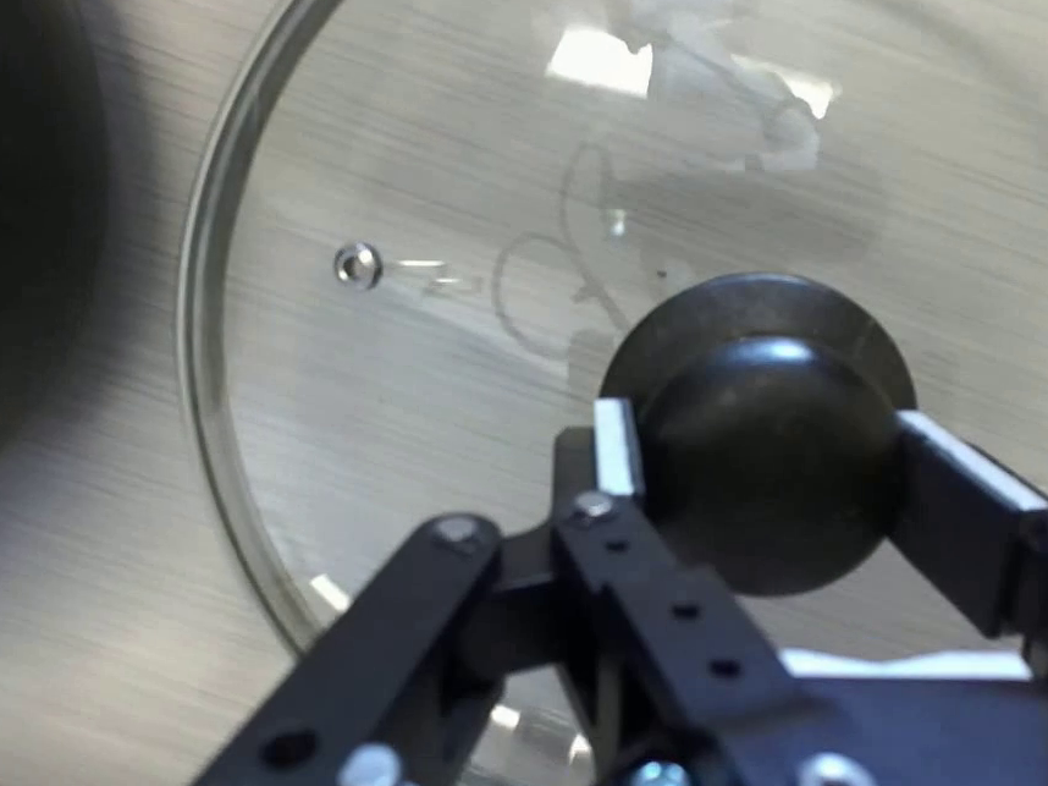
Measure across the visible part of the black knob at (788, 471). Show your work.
True size ~ 5.7 cm
Edges: (712, 279), (833, 582)
Apparent size = sqrt((833 - 712)**2 + (582 - 279)**2) = 326 px
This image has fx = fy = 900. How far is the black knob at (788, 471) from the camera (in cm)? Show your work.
Distance = focal length * true size / apparent size = 900 * 5.7 / 326 = 15.7 cm
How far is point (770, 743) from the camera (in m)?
0.075
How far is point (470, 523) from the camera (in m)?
0.118
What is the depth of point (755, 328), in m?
0.155
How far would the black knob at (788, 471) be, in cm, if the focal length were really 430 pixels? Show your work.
Distance = focal length * true size / apparent size = 430 * 5.7 / 326 = 7.5 cm
